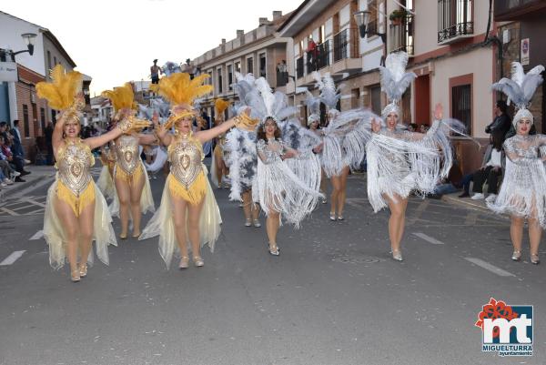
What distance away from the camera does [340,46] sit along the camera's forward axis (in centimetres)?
2514

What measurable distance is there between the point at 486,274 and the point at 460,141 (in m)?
9.71

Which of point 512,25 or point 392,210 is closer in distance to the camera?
point 392,210

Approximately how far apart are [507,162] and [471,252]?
1.20 m

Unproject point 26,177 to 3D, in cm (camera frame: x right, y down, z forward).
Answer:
(-799, -18, 1941)

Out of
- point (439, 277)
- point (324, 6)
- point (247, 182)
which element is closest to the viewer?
point (439, 277)

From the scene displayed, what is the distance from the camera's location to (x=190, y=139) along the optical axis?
252 inches

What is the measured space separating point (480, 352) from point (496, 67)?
11.1m

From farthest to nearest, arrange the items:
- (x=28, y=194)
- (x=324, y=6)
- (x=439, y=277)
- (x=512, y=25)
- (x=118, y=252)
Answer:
(x=324, y=6) > (x=28, y=194) > (x=512, y=25) > (x=118, y=252) > (x=439, y=277)

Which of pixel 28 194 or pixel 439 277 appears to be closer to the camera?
pixel 439 277

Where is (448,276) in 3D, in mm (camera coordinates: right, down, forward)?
(1778, 952, 6066)

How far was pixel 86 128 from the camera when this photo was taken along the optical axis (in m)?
36.5

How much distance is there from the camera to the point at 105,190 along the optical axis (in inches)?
445

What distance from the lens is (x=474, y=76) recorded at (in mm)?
15031

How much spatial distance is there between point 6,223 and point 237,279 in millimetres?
6243

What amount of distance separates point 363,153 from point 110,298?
4.63m

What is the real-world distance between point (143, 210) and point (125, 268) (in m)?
2.78

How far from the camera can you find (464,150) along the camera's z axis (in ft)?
50.3

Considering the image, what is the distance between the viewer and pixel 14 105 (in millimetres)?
25812

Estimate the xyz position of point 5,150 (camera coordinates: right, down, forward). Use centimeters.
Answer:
(-772, -92, 1720)

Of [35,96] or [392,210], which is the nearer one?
[392,210]

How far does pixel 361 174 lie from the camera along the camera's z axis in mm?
18484

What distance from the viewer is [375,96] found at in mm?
22812
